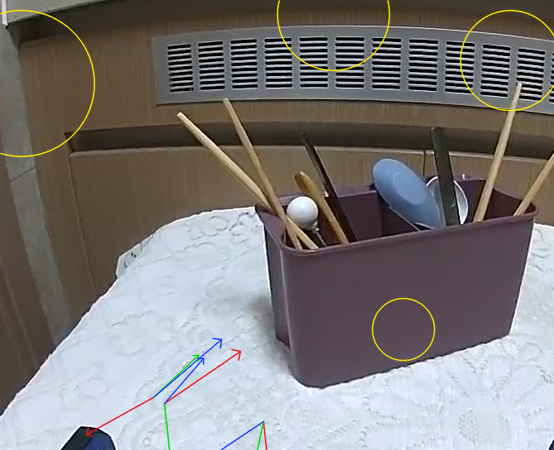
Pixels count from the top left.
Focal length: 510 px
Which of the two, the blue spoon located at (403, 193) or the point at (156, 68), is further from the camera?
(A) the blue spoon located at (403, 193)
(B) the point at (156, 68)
B
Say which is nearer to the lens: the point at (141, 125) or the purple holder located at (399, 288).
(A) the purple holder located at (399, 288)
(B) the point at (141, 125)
A
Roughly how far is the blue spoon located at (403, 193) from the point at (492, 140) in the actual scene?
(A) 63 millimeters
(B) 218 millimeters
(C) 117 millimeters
B
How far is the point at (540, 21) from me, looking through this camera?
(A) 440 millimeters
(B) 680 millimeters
A
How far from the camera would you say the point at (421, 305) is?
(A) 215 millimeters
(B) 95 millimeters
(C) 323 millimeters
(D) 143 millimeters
C
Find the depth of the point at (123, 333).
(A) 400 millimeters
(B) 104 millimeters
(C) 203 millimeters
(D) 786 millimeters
A
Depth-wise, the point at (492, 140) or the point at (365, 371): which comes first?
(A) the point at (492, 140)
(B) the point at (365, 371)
B
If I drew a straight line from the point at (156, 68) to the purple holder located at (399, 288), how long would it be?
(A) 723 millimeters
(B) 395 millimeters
B
